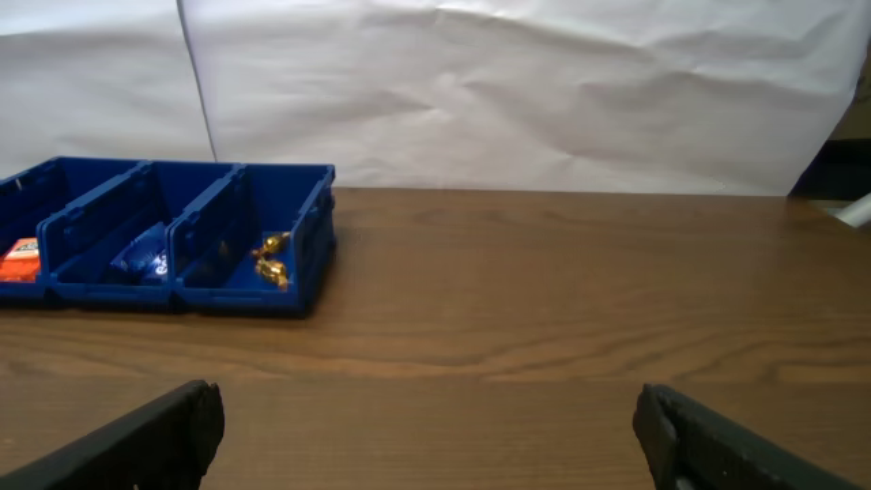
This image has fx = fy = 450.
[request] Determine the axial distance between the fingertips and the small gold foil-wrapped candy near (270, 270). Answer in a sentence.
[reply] The gripper's remaining advance to be level with the small gold foil-wrapped candy near (270, 270) is 28.4 cm.
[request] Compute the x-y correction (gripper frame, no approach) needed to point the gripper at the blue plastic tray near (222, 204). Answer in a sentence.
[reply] To center the blue plastic tray near (222, 204) on the tool axis, the gripper moves 19.9 cm left and 8.3 cm down.
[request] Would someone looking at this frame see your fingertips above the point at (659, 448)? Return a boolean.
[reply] True.
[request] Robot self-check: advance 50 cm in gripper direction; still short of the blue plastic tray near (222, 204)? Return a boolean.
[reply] False
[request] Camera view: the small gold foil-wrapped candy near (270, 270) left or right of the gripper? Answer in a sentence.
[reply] To grasp the small gold foil-wrapped candy near (270, 270), the jaws have to slide left.
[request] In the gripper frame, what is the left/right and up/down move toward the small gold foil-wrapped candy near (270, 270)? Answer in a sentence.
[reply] To center the small gold foil-wrapped candy near (270, 270) on the tool axis, the gripper moves 16.0 cm left and 14.3 cm down.
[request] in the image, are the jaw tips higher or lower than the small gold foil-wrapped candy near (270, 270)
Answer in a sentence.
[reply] In the image, the jaw tips appear lower than the small gold foil-wrapped candy near (270, 270).
